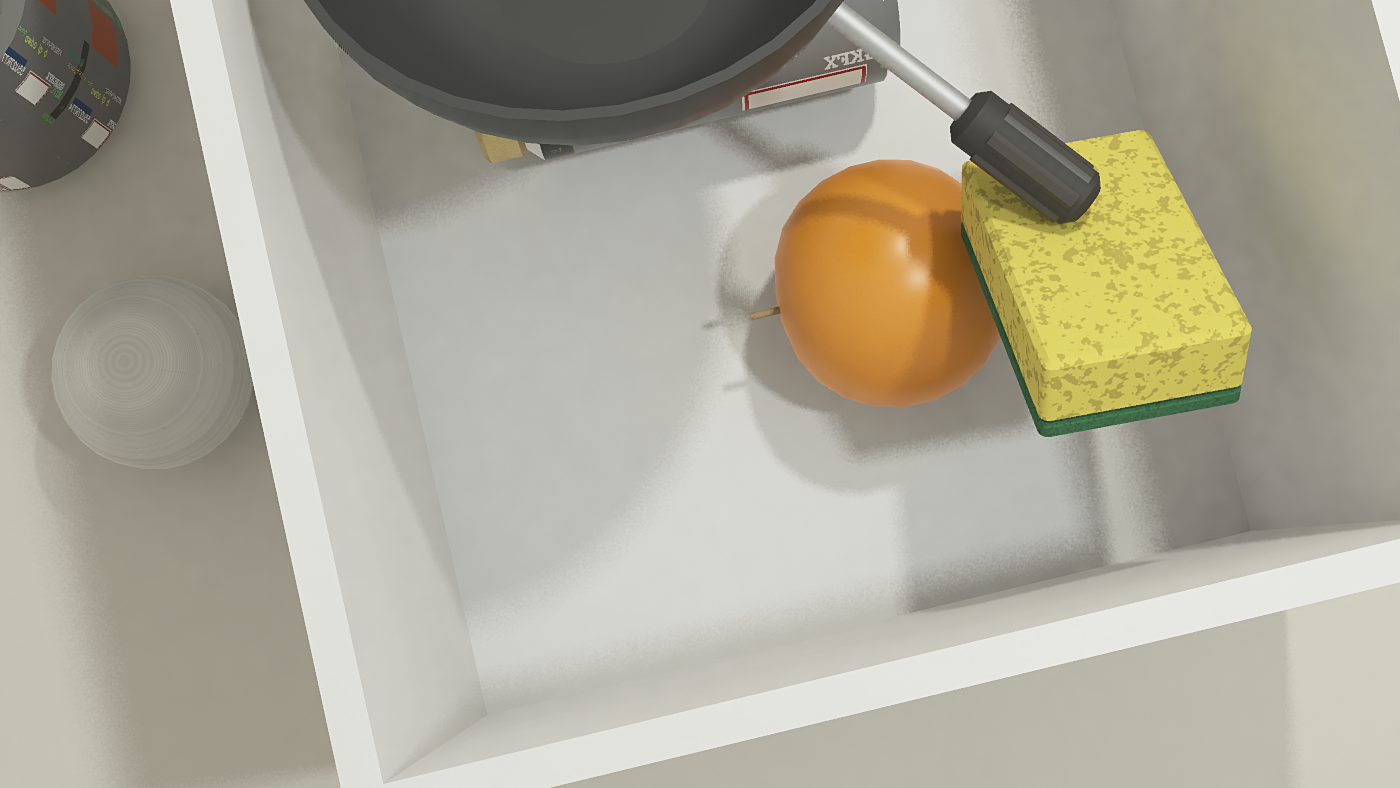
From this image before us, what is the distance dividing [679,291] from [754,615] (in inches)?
4.71

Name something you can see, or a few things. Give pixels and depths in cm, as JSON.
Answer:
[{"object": "ball", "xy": [152, 372], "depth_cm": 60.9}]

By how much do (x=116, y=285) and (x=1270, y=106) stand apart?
376mm

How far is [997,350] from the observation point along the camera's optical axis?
672 millimetres

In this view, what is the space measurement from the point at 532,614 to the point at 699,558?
0.063 m

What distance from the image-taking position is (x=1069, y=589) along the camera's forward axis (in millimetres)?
571

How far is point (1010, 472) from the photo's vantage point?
668mm

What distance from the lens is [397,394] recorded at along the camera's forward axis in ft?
2.052

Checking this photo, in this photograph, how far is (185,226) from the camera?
68.0 centimetres

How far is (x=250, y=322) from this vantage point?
45.5cm

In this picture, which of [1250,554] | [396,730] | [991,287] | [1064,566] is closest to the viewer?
[396,730]

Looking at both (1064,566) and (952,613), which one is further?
(1064,566)

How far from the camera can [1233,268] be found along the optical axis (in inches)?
24.28

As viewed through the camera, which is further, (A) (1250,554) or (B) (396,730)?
(A) (1250,554)

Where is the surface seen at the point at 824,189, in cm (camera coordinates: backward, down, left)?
(-61.5, -6.8, -4.1)

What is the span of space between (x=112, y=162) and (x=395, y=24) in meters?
0.216

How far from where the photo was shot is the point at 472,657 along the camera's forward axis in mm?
657

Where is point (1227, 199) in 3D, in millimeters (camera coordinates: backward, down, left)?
(-606, -63, -172)
